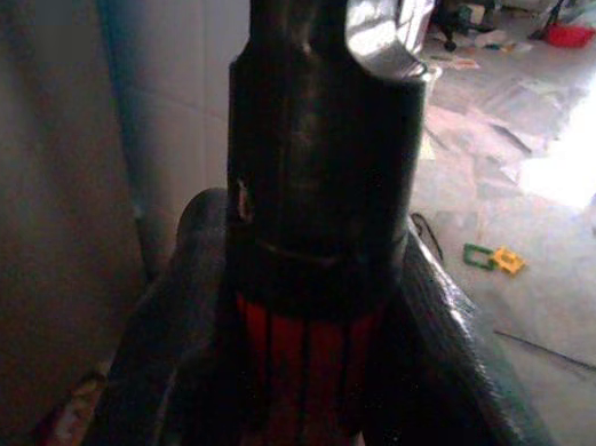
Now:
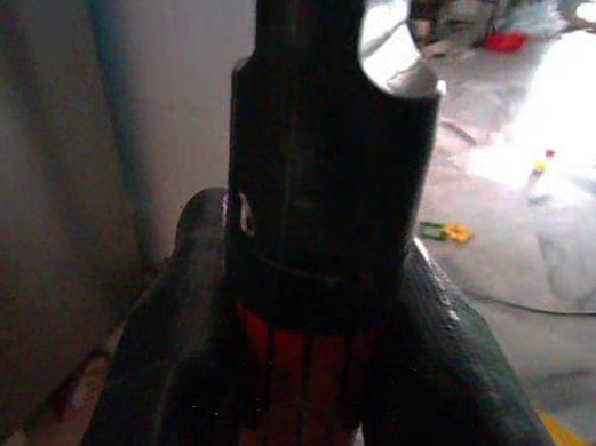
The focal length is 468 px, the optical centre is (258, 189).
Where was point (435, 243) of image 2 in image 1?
[481, 272]
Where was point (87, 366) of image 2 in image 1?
[73, 390]
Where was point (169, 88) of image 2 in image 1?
[188, 80]
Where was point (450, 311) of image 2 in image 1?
on the gripper
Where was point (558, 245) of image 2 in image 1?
out of view
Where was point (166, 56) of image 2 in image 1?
[186, 40]
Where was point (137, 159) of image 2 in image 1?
[146, 157]
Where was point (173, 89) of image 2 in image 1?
[192, 81]
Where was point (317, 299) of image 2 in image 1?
on the gripper
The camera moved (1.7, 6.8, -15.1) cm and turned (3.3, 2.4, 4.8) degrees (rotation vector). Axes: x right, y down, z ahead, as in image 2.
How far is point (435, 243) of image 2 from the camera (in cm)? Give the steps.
Match in image 1: (481, 272)
Lens distortion: small
Without the rotation = (481, 272) rotated by (-3.3, -2.4, -4.8) degrees = (467, 280)
Shift in y = 280 - 243 = 37 px
Pixels from centre = 280 - 189 = 91 px
Depth = (focal length * move down - pixels from centre * move ahead) / shift = (468 * 6.8 - 91 * (-15.1)) / 37 = (3182.4 - (-1374.1)) / 37 = 4556.5 / 37 = 123.1 cm
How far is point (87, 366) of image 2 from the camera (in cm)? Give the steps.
Match in image 1: (73, 390)
Lens distortion: small
Without the rotation = (73, 390) rotated by (-3.3, -2.4, -4.8) degrees = (64, 443)
Shift in y = 443 - 366 = 77 px
Pixels from centre = 443 - 189 = 254 px
Depth = (focal length * move down - pixels from centre * move ahead) / shift = (468 * 6.8 - 254 * (-15.1)) / 77 = (3182.4 - (-3835.4)) / 77 = 7017.8 / 77 = 91.1 cm
